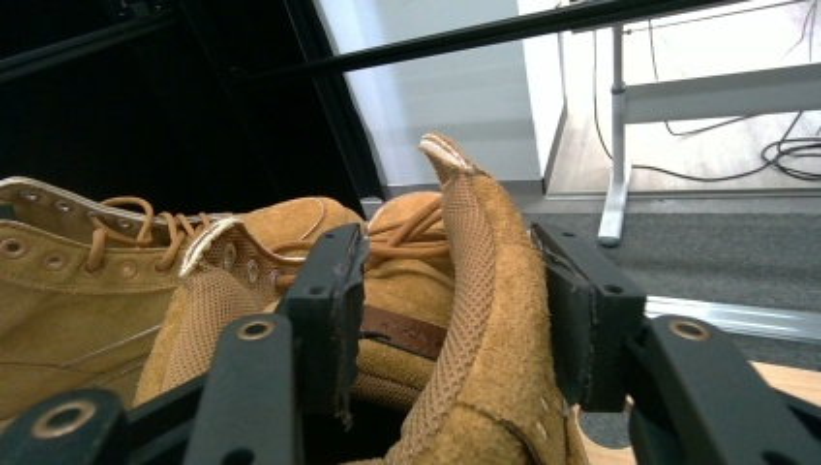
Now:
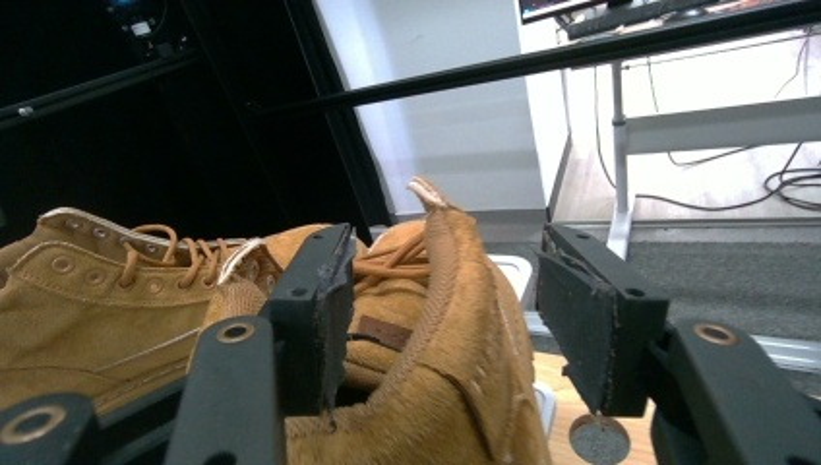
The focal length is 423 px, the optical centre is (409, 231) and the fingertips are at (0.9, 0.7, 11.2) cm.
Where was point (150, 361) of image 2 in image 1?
[126, 352]
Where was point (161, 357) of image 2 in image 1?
[139, 347]
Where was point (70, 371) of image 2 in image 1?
[33, 366]
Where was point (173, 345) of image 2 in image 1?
[148, 332]
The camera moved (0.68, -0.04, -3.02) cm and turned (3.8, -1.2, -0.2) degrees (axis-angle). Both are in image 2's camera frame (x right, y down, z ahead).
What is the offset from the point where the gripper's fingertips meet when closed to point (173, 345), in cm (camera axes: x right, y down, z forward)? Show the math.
Match in image 1: (148, 332)
Lens distortion: small
With the camera's turn undone = (148, 332) rotated by (-3.8, 1.2, 0.2) degrees = (155, 360)
Shift in x = 155 - 173 = -18 px
Pixels from centre = 155 - 409 = -254 px
Depth = (focal length * move right - pixels from centre * move ahead) / shift = (423 * 0.68 - (-254) * (-3.02)) / (-18) = (287.64 - 767.08) / (-18) = -479.44 / (-18) = 26.6 cm
Right of the camera ≈ -15.0 cm
Down from the camera ≈ 7.3 cm
Offset = (right, down, depth) - fingertips = (-15.0, 7.3, 26.6) - (0.9, 0.7, 11.2) = (-15.9, 6.6, 15.4) cm
Between the fingers? no
